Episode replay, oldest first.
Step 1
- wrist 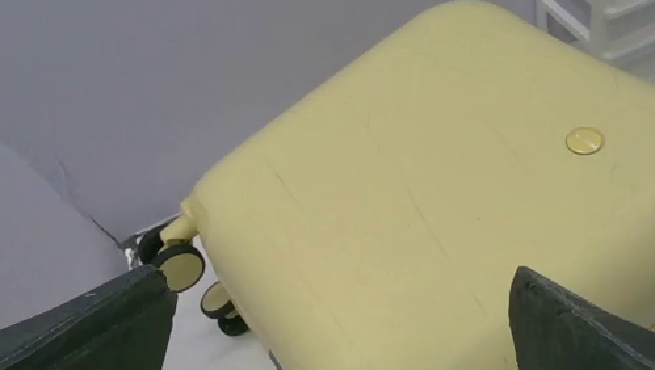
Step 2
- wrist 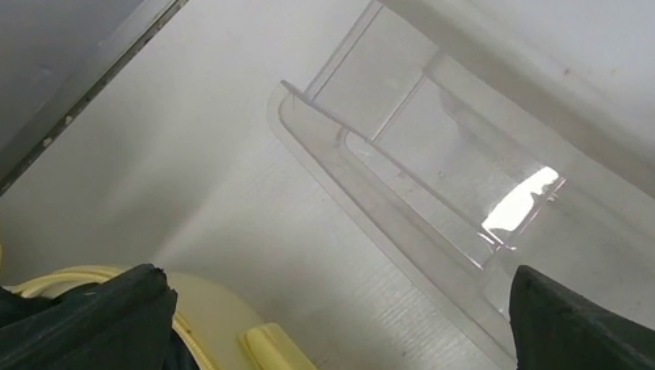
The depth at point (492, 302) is 32.2 cm.
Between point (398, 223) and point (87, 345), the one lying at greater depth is point (398, 223).
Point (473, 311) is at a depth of 32.6 cm.
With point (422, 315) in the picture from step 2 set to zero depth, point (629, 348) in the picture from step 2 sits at -25.1 cm.
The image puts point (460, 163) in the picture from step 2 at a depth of 33.7 cm.
